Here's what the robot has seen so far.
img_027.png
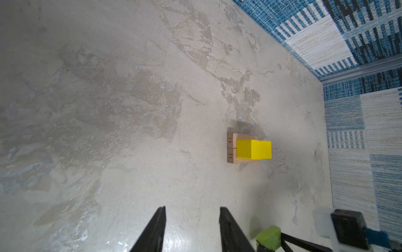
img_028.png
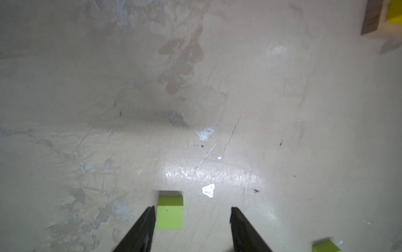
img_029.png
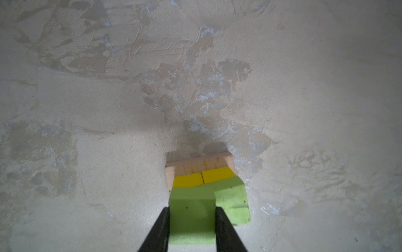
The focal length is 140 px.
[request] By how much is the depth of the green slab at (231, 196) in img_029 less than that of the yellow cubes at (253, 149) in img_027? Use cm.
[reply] 12 cm
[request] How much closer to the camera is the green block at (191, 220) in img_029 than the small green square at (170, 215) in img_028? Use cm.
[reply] 7 cm
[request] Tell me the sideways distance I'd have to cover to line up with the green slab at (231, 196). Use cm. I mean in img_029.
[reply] 3 cm right
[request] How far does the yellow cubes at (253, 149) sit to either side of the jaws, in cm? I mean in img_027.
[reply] 10 cm right
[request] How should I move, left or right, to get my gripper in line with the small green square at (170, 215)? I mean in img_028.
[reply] left
